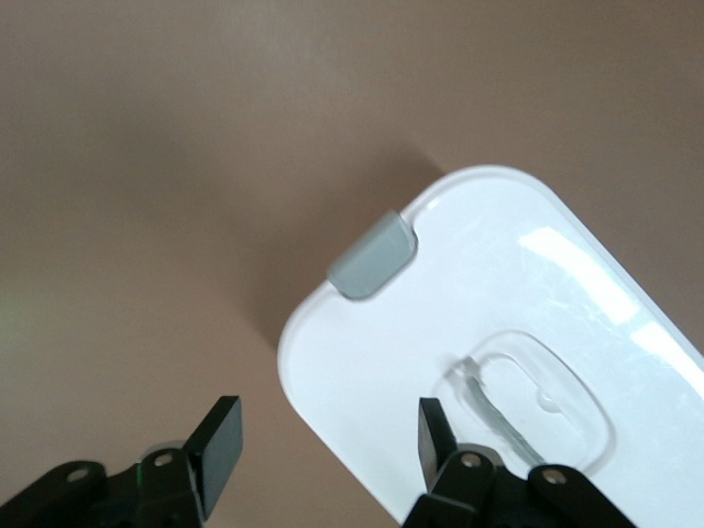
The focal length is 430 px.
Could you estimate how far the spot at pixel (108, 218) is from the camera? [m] About 0.458 m from the camera.
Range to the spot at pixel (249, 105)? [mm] 437 mm from the camera.
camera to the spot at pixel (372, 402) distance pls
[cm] It's about 30.4 cm away.
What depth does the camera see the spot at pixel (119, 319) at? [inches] About 18.4 in from the camera.
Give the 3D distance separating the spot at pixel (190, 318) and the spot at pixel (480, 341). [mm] About 314 mm, straight-line.
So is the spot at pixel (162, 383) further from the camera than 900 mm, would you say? no
